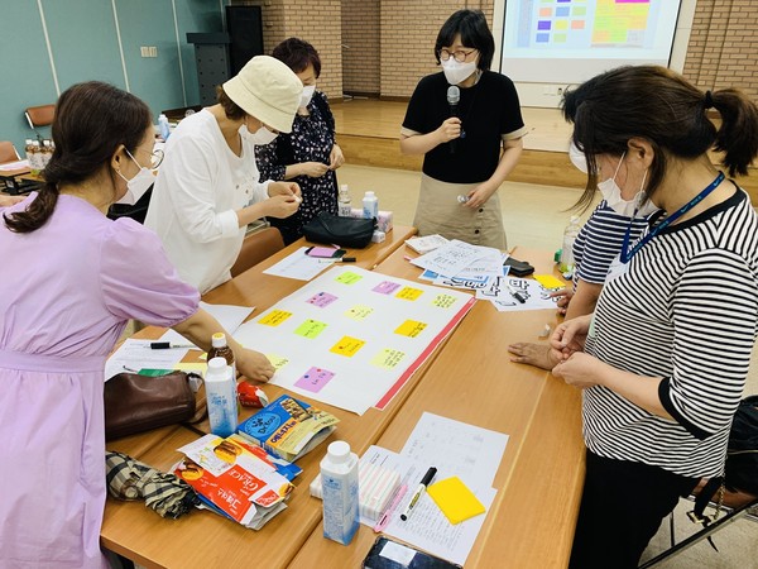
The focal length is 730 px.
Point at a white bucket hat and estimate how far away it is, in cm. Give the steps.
Pixel: (267, 91)
Edge pixels: (240, 70), (293, 114)
Apparent size = sqrt((293 - 240)^2 + (114 - 70)^2) = 69 px
Real size: about 21.8 cm
Depth = focal length * real size / apparent size = 730 * 21.8 / 69 = 230.6 cm
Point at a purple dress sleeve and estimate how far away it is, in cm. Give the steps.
Pixel: (142, 277)
Edge pixels: (108, 229), (177, 323)
Apparent size = sqrt((177 - 108)^2 + (323 - 229)^2) = 117 px
Real size: about 26.0 cm
Depth = focal length * real size / apparent size = 730 * 26.0 / 117 = 162.2 cm
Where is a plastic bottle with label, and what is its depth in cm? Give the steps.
Pixel: (340, 492)
Edge pixels: (339, 440), (342, 544)
Apparent size = sqrt((342 - 339)^2 + (544 - 440)^2) = 104 px
Real size: about 20.7 cm
Depth = focal length * real size / apparent size = 730 * 20.7 / 104 = 145.3 cm
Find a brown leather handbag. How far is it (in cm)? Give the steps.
Pixel: (147, 402)
Edge pixels: (105, 411), (193, 393)
Apparent size = sqrt((193 - 105)^2 + (411 - 393)^2) = 90 px
Real size: about 22.0 cm
Depth = focal length * real size / apparent size = 730 * 22.0 / 90 = 178.4 cm
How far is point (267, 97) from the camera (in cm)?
230.9
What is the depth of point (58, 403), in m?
1.596
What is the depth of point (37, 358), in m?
1.600
